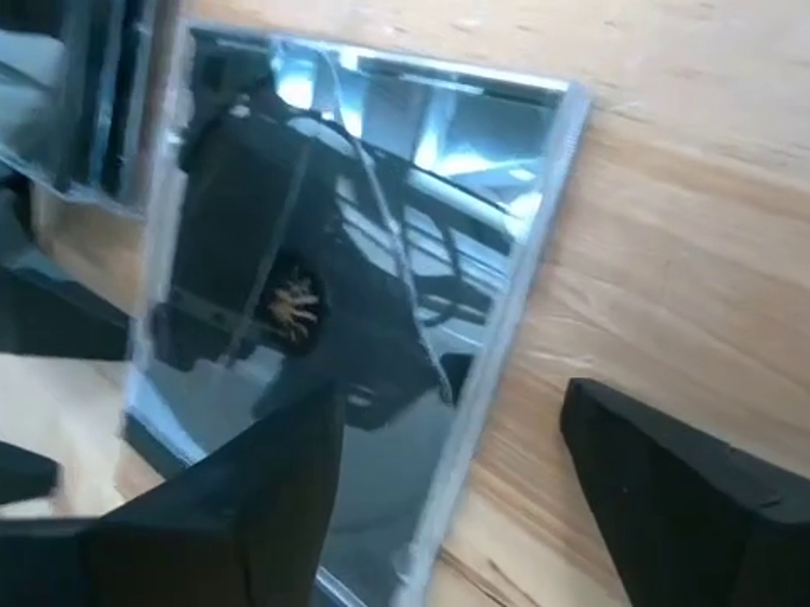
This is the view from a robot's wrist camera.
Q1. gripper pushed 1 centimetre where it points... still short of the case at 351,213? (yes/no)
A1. Yes

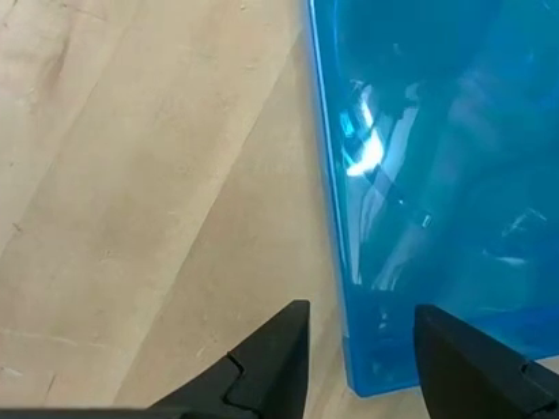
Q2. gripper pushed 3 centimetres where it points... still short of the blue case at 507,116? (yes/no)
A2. Yes

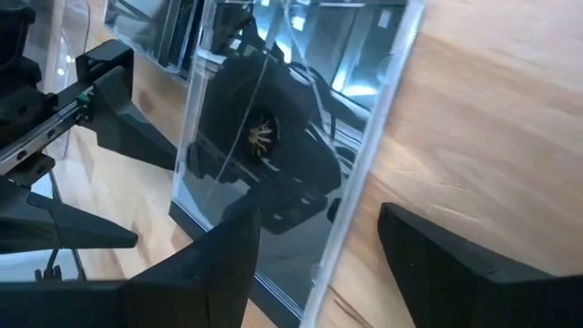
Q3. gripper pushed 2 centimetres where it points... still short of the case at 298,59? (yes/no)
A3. Yes

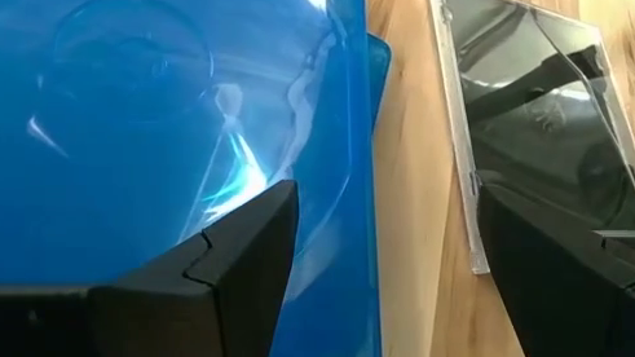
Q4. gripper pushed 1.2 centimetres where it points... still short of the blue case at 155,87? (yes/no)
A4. Yes

